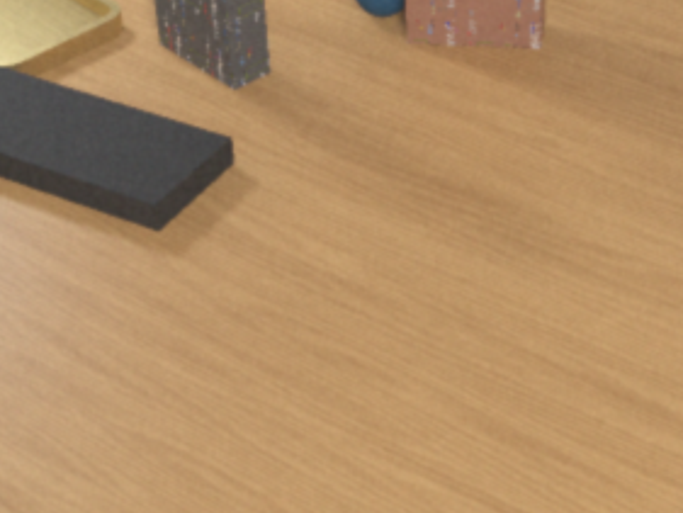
> Can you estimate how far point x=23, y=373 is from the tray @ x=8, y=13? Measure in meters.
approx. 0.43 meters
> is the tray @ x=8, y=13 nearer to camera compared to point x=74, y=178
no
> Estimate how far point x=74, y=178 lies from point x=1, y=103 in the physical scene. Measure in meters.
approx. 0.11 meters
> What is the depth value of point x=1, y=103? Measure in meters.
approx. 1.34 meters
> What's the distance from my viewpoint to point x=166, y=35? Measure in meters.
approx. 1.42 meters
> Report the depth difference of point x=64, y=113 with respect to point x=23, y=373. Measure in meters.
approx. 0.18 meters
> please estimate depth for point x=142, y=198
Measure in meters.
approx. 1.24 meters
